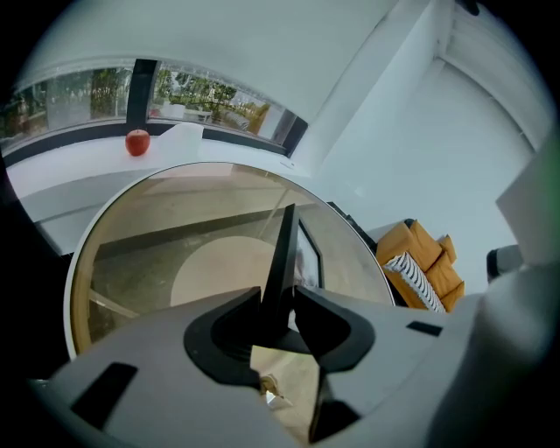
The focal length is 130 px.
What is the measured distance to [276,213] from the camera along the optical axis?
1.659ft

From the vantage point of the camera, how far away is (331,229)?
437mm

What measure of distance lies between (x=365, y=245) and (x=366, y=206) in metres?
1.455

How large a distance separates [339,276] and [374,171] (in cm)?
154.8

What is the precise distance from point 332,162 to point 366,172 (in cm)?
87.1

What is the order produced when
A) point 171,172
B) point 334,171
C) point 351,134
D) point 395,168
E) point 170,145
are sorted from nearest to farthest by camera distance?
point 171,172 → point 170,145 → point 351,134 → point 334,171 → point 395,168

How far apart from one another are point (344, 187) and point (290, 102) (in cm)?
134.8

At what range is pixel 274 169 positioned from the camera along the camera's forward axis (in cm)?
63.1

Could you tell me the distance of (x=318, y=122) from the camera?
722 millimetres

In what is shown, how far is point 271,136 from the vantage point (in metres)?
0.961

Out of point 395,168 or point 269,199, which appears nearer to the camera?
point 269,199

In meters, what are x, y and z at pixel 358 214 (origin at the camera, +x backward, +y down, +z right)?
(-1.608, -0.122, 1.051)

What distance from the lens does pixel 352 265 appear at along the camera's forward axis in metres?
0.381

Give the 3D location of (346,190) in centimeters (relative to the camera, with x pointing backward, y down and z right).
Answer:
(-161.7, -44.7, 88.3)

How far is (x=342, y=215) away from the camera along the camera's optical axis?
166.2 cm

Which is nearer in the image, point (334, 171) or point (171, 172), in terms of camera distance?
point (171, 172)

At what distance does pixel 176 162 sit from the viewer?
12.92 inches
